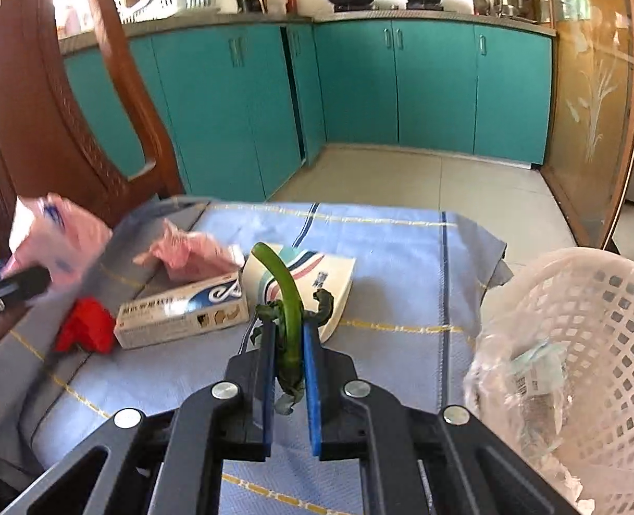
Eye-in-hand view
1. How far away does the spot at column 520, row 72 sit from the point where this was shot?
about 112.8 cm
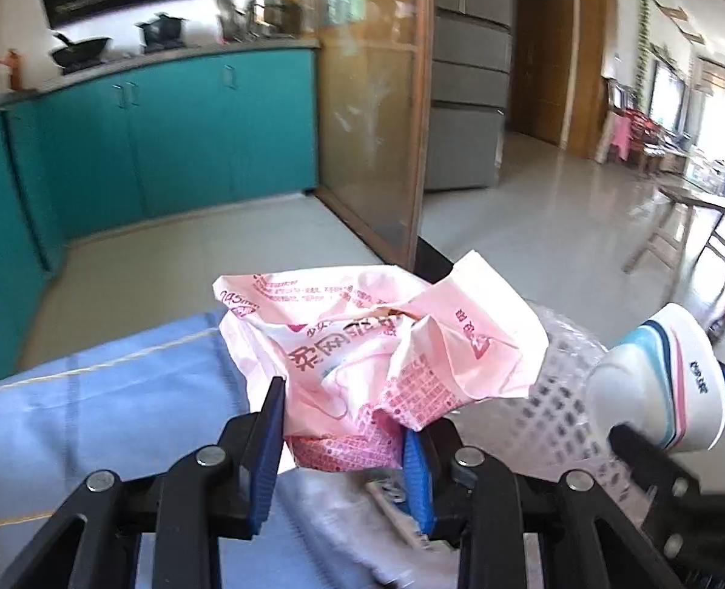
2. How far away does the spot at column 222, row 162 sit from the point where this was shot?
about 150.1 cm
